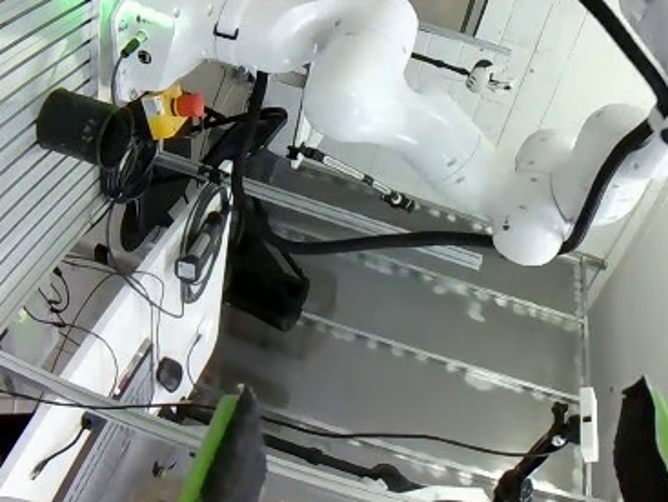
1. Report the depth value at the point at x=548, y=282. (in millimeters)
Somewhere near 3942mm.
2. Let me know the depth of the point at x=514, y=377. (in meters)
Maybe 3.383m.
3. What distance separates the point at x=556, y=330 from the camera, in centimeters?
368.6cm.
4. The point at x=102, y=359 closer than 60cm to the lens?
No.
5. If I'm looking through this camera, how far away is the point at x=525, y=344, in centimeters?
Roughly 356.0cm from the viewpoint.
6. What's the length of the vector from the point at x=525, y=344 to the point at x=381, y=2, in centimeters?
Around 304.9cm.
